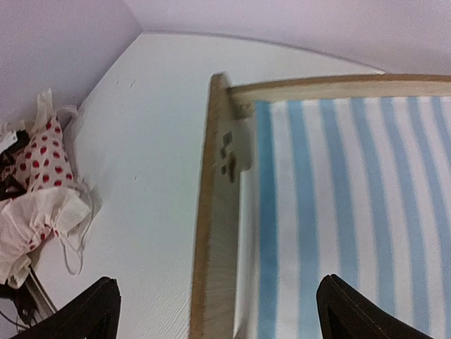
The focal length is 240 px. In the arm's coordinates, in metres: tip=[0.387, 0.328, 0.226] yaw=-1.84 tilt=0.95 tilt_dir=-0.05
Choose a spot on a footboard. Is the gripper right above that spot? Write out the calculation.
Footboard: pixel (215, 233)
Where the gripper would land: (271, 282)
Gap right in the image ≈ -0.028 m
Gap up in the image ≈ 0.044 m
Image right, in the arm's axes = (cos(yaw), sin(yaw)) = (cos(-1.84), sin(-1.84)) = (-0.266, -0.964)
Image up, in the arm's axes = (-sin(yaw), cos(yaw)) = (0.964, -0.266)
Move = gap right × image right + gap up × image up = -0.028 × (-0.266, -0.964) + 0.044 × (0.964, -0.266) = (0.050, 0.015) m
New position = tip + move = (0.387, 0.328) + (0.050, 0.015) = (0.437, 0.343) m
Distance to move = √(0.050² + 0.015²) = 0.052 m
Lined up (within 0.02 m)? 0.052 ≥ 0.02, so no
